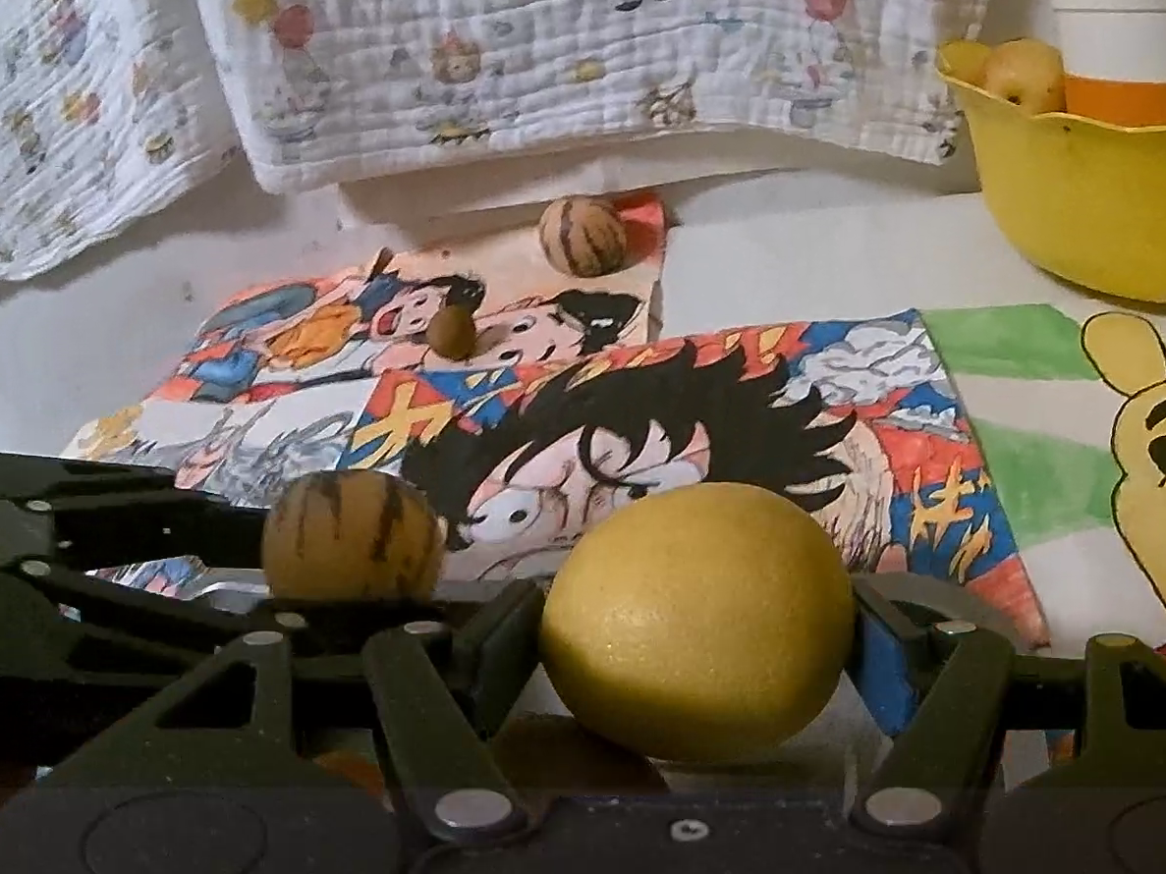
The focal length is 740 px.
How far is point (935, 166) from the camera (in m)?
0.417
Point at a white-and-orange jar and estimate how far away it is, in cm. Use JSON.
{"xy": [1134, 36], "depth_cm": 23.5}
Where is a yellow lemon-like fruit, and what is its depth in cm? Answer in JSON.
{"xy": [697, 631], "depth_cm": 11.1}
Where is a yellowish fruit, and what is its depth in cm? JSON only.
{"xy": [1022, 71], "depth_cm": 30.6}
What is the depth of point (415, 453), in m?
0.308
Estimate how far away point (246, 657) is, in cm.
7.8
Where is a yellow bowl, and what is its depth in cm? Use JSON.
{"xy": [1134, 214], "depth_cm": 25.0}
